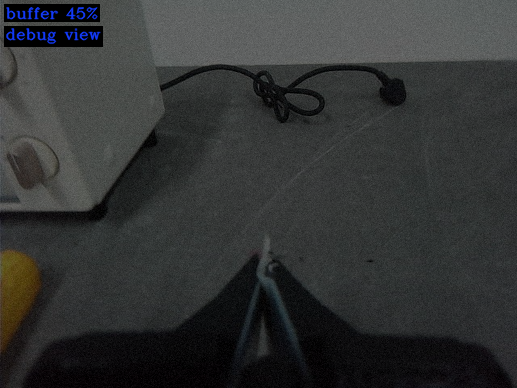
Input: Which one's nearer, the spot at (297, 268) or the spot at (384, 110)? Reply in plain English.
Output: the spot at (297, 268)
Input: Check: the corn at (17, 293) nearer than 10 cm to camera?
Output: No
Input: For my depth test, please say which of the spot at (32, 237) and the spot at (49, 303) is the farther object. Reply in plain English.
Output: The spot at (32, 237), by depth.
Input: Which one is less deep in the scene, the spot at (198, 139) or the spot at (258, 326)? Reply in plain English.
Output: The spot at (258, 326) is the nearer one.
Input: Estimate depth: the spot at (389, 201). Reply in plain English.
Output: I'd say 33.8 cm.
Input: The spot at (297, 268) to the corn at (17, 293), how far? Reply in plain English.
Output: ~19.2 cm
